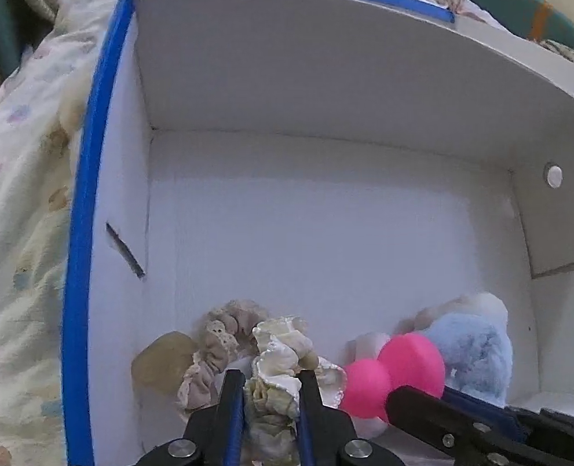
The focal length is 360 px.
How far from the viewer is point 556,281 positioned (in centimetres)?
24.5

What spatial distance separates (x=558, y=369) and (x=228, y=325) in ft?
0.915

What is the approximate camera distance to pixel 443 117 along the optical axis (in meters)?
0.238

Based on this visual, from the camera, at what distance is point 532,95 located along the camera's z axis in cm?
20.0

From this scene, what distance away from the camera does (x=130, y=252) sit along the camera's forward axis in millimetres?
160

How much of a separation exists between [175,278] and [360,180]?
148mm

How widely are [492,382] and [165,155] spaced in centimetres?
25.0

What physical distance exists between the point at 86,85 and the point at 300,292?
8.32 inches

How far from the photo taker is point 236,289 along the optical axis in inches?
8.38

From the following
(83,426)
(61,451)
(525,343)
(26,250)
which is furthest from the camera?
(525,343)

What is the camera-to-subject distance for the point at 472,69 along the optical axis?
0.188 meters

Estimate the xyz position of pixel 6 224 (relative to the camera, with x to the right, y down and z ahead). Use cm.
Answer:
(-20.5, -1.5, 20.4)

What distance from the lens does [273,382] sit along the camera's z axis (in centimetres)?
10.5

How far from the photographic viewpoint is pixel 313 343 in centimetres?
20.9

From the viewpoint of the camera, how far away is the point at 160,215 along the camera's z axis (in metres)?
0.219

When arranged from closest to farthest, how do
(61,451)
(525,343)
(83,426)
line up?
(83,426), (61,451), (525,343)

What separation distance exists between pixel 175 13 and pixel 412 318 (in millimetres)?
233

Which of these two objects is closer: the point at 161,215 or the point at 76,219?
the point at 76,219

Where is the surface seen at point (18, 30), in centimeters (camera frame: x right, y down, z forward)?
(-34.3, -28.9, 31.7)

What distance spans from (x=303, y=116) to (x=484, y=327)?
0.178m

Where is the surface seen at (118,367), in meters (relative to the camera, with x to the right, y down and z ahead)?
(-0.069, 0.053, 0.126)

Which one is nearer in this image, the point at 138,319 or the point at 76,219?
the point at 76,219

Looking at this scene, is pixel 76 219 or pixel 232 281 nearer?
pixel 76 219
